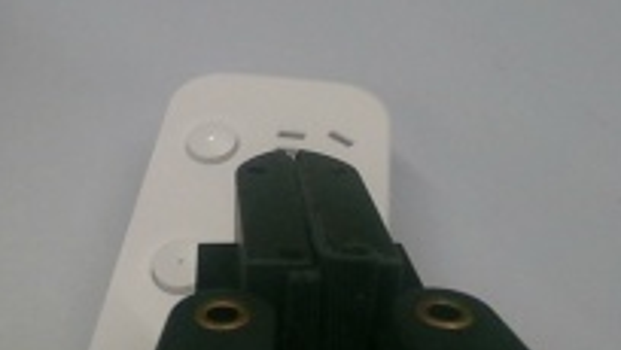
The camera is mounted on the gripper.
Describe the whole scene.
A dark gripper with two jaws close together reaches over a white, rounded rectangular object on a plain pale grey surface. The white object has round raised parts on its left side and two small dark marks near its far end. Brass-coloured rings are set into the dark gripper parts at the bottom.
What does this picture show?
A dark two-jawed gripper is held over a white object with rounded corners on a pale grey surface.
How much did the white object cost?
Can't tell from the photo.
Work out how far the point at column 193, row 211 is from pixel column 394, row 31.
14.3 cm
